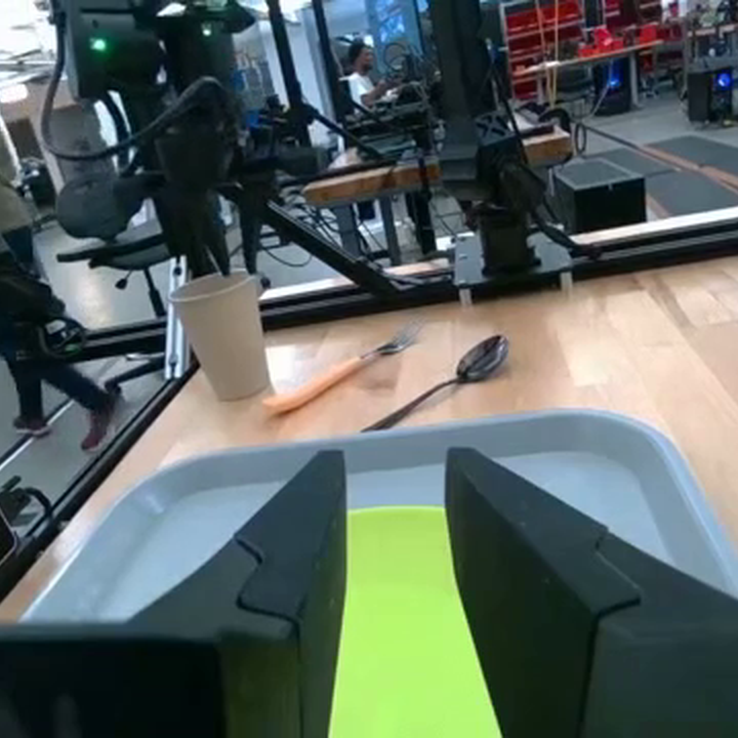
Query: How far is the tray at (587, 454) from me, looking through this camera, in centimeters? No need to be exact.
Result: 41
Query: Before grasping the tray at (587, 454), should you move the gripper right? True or false?
Result: True
